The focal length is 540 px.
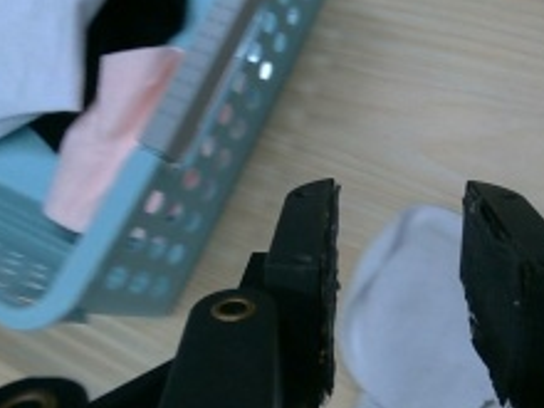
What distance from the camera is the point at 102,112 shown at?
267 millimetres

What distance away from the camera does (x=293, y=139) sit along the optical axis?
0.256 m

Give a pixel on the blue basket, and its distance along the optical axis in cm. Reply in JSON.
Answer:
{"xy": [201, 228], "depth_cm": 24.5}

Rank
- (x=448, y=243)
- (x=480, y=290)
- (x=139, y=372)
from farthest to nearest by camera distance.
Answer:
1. (x=139, y=372)
2. (x=448, y=243)
3. (x=480, y=290)

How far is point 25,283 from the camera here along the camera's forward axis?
0.221 m

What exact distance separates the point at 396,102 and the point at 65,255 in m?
0.174

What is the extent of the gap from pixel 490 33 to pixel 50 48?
208 mm

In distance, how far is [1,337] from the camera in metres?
0.278

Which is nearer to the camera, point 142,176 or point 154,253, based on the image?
point 142,176

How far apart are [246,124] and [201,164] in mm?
34

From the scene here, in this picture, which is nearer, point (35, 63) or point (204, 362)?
point (204, 362)

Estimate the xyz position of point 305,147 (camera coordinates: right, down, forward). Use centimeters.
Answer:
(1.6, -2.7, 25.2)

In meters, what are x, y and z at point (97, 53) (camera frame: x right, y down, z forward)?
(-0.083, -0.074, 0.274)

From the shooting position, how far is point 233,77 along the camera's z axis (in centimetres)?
22.2

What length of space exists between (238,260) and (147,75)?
0.096 metres

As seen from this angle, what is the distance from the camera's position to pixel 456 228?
0.717 ft

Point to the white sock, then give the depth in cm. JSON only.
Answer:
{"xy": [424, 349], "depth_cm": 21.0}

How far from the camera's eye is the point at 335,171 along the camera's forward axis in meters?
0.244

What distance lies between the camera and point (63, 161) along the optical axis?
0.274m
